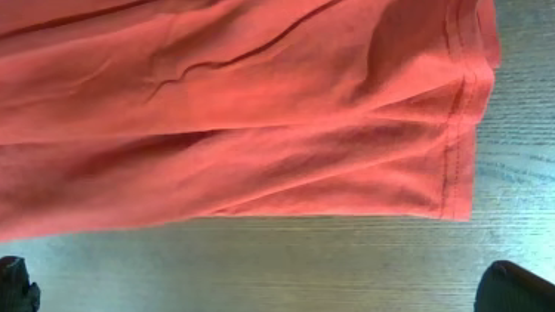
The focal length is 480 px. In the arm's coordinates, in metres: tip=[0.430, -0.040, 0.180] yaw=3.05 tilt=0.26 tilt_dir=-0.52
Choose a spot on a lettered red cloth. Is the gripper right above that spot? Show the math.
Lettered red cloth: pixel (247, 77)
Going straight down, the gripper lands at: (331, 81)
Error right in the picture ≈ -0.044 m
Error up in the picture ≈ -0.001 m
Picture right, in the arm's axes = (cos(yaw), sin(yaw)) = (cos(3.05), sin(3.05)) = (-0.996, 0.091)
Picture up, in the arm's axes = (-sin(yaw), cos(yaw)) = (-0.091, -0.996)
Move = error right × picture right + error up × picture up = -0.044 × (-0.996, 0.091) + (-0.001) × (-0.091, -0.996) = (0.044, -0.003) m
New position = tip + move = (0.430, -0.040) + (0.044, -0.003) = (0.474, -0.043) m
Length of the move = √(0.044² + (-0.003)²) = 0.044 m
Lined up (within 0.02 m)? 0.044 ≥ 0.02, so no
